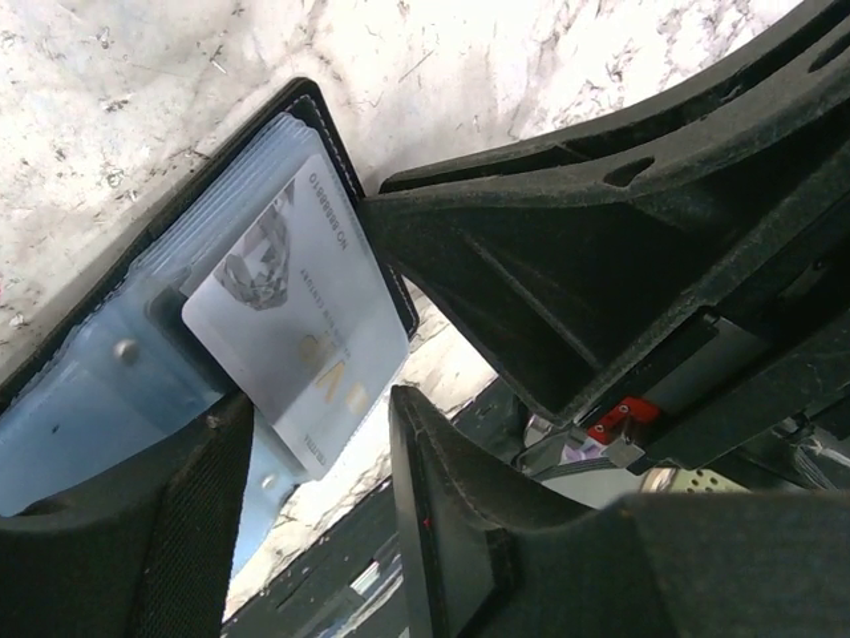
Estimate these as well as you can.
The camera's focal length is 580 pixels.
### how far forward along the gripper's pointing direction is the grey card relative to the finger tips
0.7 inches

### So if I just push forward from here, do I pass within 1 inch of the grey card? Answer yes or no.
Yes

